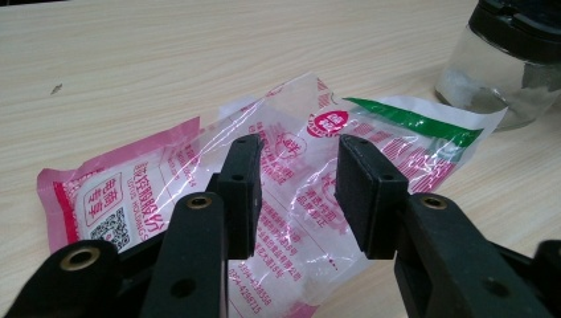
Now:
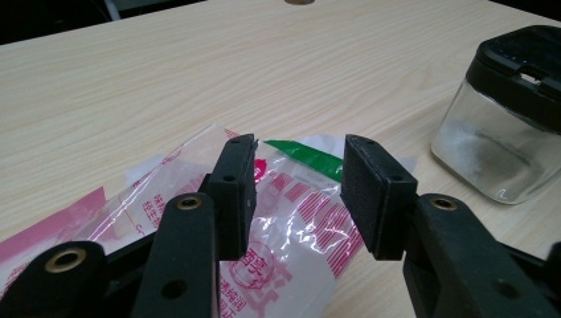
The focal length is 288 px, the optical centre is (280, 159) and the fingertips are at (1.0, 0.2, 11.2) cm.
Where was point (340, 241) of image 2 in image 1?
[423, 176]
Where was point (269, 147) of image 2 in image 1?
[349, 103]
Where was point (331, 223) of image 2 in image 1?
[413, 162]
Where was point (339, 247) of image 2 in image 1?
[422, 180]
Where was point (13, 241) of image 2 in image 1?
[122, 152]
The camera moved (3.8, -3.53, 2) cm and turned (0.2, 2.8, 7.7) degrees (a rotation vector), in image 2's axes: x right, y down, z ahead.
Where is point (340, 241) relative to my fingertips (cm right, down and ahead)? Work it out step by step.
In image 1: (423, 176)
Lens distortion: small
Without the rotation = (423, 176) rotated by (-0.2, -2.8, -7.7) degrees = (407, 159)
Disparity in y = 159 − 241 = -82 px
Pixels from centre = 159 − 159 = 0 px
Depth = (focal length × move down − pixels from centre × move ahead) / disparity = (288 × (-3.53) − 0 × 2) / (-82) = (-1016.64 − 0) / (-82) = -1016.64 / (-82) = 12.4 cm
Right of the camera = (x − centre x) × depth / focal length = (340 − 280) × 12.4 / 288 = 2.6 cm
Down from the camera = (y − centre y) × depth / focal length = (241 − 159) × 12.4 / 288 = 3.5 cm
Offset = (right, down, depth) − fingertips = (2.6, 3.5, 12.4) − (1.0, 0.2, 11.2) = (1.6, 3.3, 1.2) cm
Between the fingers? no
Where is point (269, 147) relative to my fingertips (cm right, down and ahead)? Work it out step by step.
In image 1: (349, 103)
Lens distortion: small
Without the rotation = (349, 103) rotated by (-0.2, -2.8, -7.7) degrees = (326, 97)
Disparity in x = 326 − 269 = 57 px
Pixels from centre = 326 − 280 = 46 px
Depth = (focal length × move right − pixels from centre × move ahead) / disparity = (288 × 3.8 − 46 × 2) / 57 = (1094.4 − 92) / 57 = 1002.4 / 57 = 17.6 cm
Right of the camera = (x − centre x) × depth / focal length = (269 − 280) × 17.6 / 288 = -0.7 cm
Down from the camera = (y − centre y) × depth / focal length = (147 − 159) × 17.6 / 288 = -0.7 cm
Offset = (right, down, depth) − fingertips = (-0.7, -0.7, 17.6) − (1.0, 0.2, 11.2) = (-1.7, -0.9, 6.4) cm
Between the fingers? no
